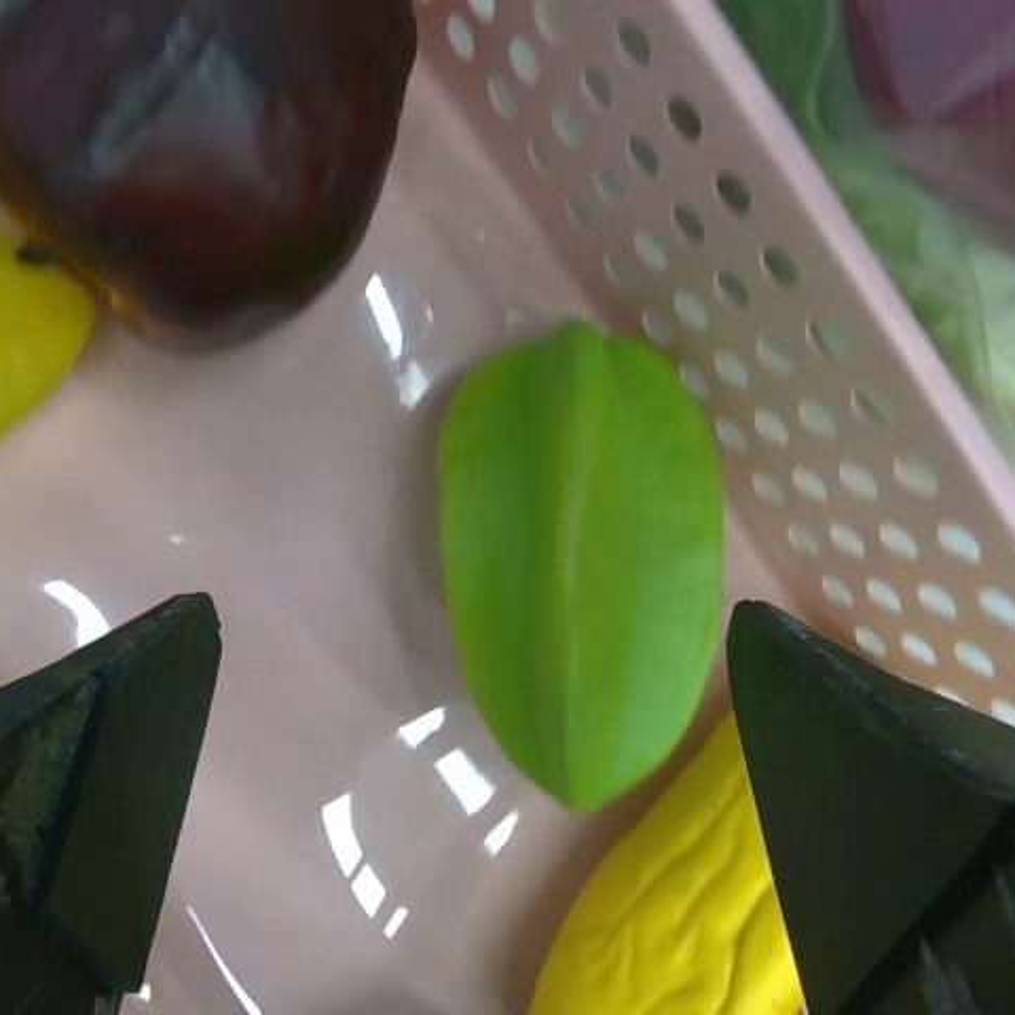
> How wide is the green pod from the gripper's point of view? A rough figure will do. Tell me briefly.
Best guess: 55 millimeters.
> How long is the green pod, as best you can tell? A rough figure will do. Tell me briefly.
Roughly 96 millimeters.
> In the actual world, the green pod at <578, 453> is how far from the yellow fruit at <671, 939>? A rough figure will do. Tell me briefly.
I get 101 millimeters.
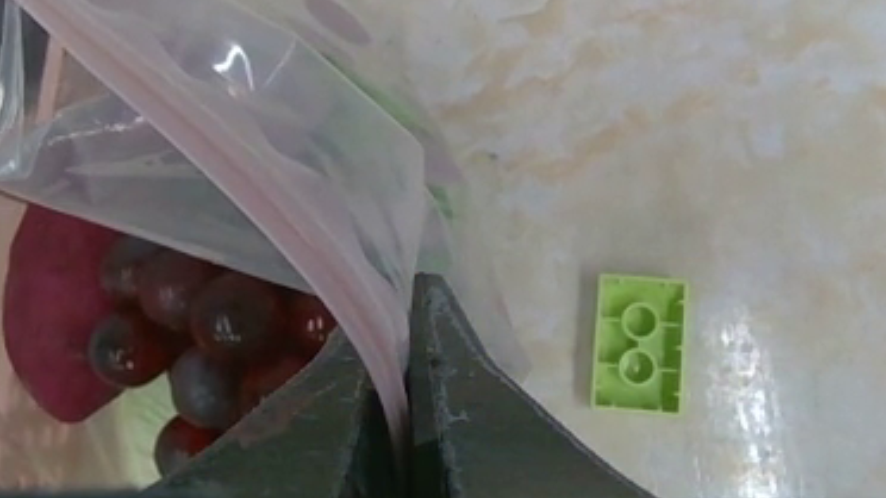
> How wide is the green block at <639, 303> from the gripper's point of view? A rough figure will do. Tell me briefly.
Best guess: 30 millimeters.
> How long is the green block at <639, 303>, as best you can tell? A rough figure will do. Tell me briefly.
Roughly 48 millimeters.
